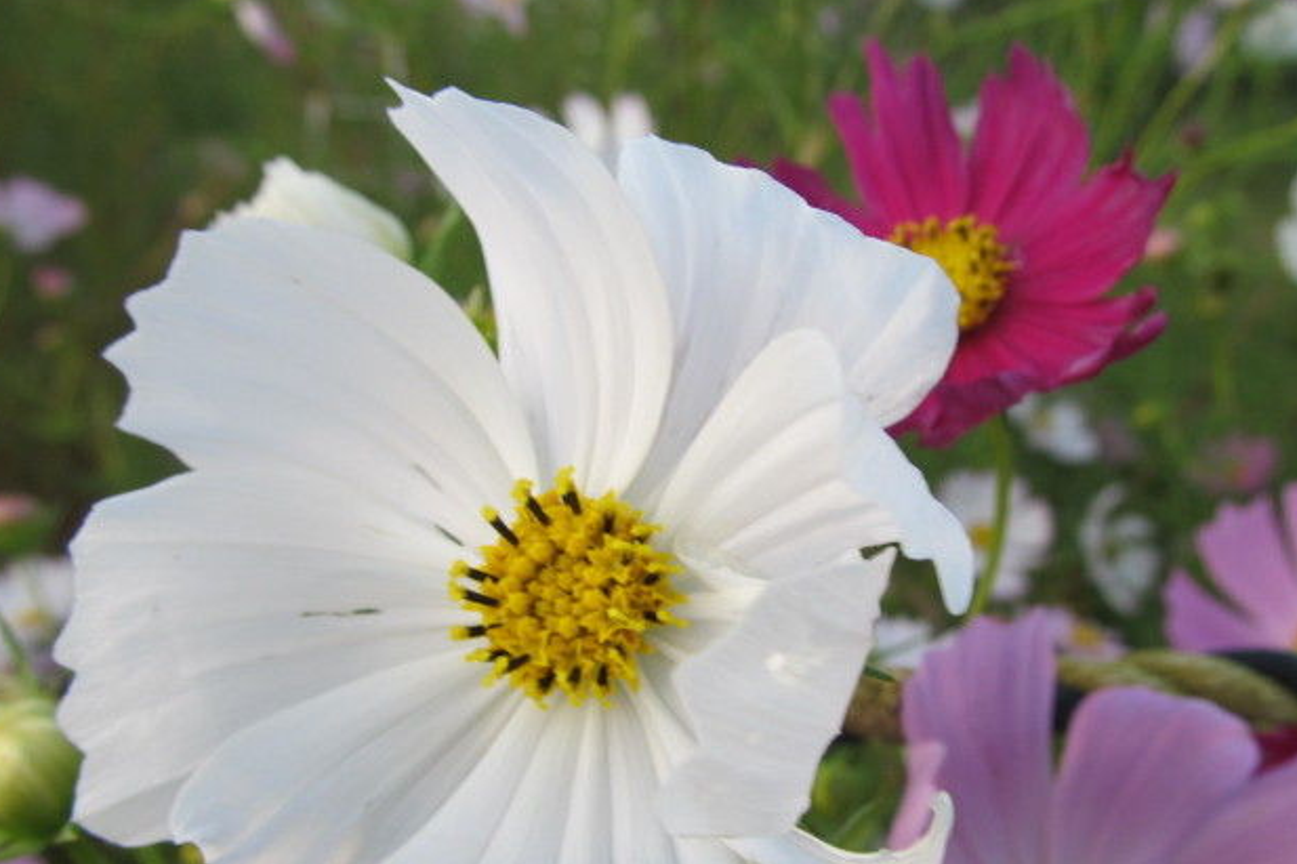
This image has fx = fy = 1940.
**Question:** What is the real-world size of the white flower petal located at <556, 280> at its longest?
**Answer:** 1.5 inches

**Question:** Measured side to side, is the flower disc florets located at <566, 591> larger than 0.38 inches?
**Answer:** yep

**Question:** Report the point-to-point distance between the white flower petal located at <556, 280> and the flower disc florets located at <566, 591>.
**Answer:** 1.2 inches

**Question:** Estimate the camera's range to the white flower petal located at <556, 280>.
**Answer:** 6.8 inches

